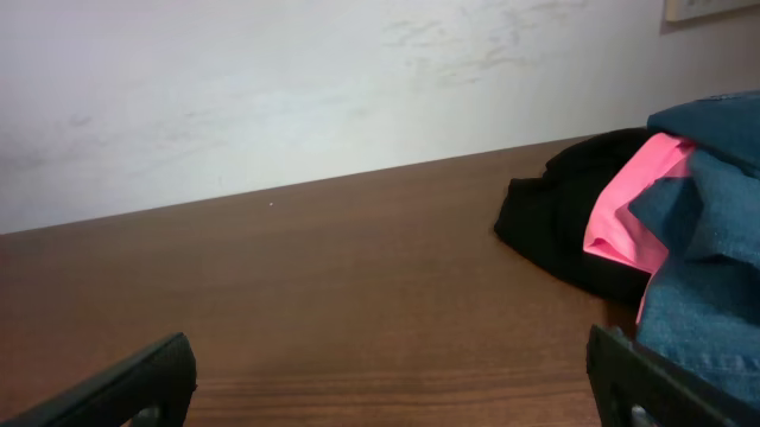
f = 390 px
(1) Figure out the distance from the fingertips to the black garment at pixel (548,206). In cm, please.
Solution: My estimate: 32.8 centimetres.
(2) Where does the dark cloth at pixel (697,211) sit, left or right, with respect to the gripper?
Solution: For the dark cloth at pixel (697,211), it's right.
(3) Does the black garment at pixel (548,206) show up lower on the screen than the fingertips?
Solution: No.
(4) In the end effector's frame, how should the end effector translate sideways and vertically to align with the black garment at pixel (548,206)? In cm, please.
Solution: Move 16.5 centimetres to the right and 8.0 centimetres down.
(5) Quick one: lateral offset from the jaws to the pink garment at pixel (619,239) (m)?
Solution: 0.186 metres to the right or so.
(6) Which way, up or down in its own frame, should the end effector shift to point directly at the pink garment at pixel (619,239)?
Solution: To aim directly at the pink garment at pixel (619,239), the end effector must shift, in its own frame, down.
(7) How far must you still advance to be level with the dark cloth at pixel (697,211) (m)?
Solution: 0.164 metres.
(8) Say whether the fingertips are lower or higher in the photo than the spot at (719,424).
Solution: In the photo, the fingertips appear higher than the spot at (719,424).
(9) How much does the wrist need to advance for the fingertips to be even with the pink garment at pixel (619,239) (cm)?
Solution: 18.9 centimetres in the pointing direction.
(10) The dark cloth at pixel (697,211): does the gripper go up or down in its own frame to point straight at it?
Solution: For pointing at the dark cloth at pixel (697,211), the required vertical shift in the end effector's frame is down.
